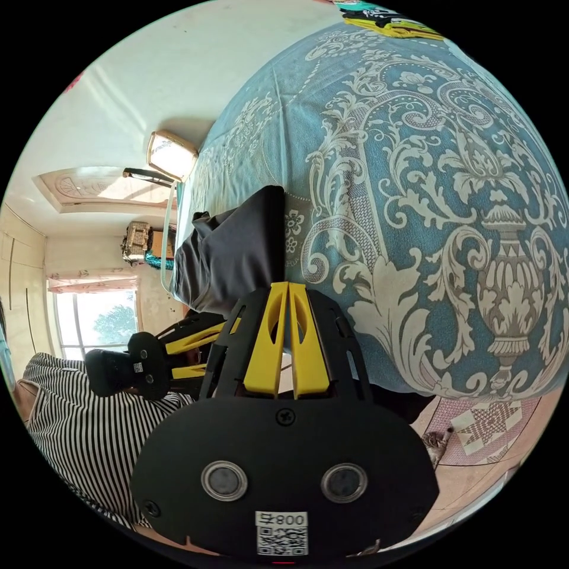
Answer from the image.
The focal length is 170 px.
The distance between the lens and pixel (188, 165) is 89cm.
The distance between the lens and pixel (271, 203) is 22cm.
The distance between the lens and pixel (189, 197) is 87cm.
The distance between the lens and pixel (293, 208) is 22cm.
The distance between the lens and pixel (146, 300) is 268cm.
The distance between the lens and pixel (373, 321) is 14cm.
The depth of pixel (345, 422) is 4cm.
